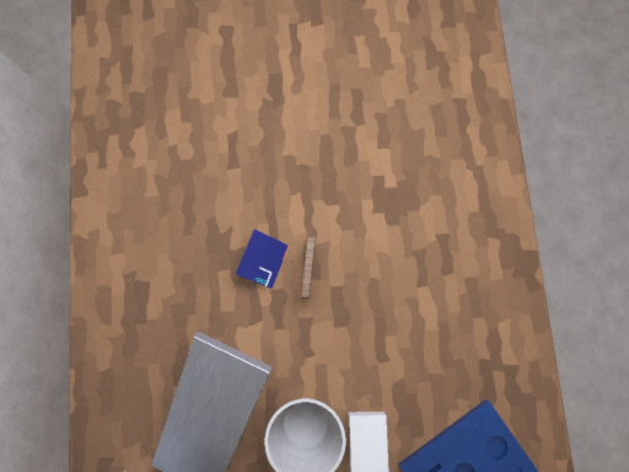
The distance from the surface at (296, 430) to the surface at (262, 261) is 19.4 centimetres.
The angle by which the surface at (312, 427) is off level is 0°.
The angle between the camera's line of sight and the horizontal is 80°.
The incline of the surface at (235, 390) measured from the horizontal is 33°.
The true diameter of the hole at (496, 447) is 2.6 centimetres.
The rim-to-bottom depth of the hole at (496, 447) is 0.8 centimetres.
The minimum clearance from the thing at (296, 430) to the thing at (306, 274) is 10.5 centimetres.
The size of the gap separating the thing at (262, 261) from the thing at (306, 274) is 2.1 centimetres.
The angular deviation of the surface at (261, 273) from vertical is 51°.
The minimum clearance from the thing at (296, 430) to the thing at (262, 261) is 12.8 centimetres.
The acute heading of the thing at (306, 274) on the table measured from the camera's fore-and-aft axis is 2°.
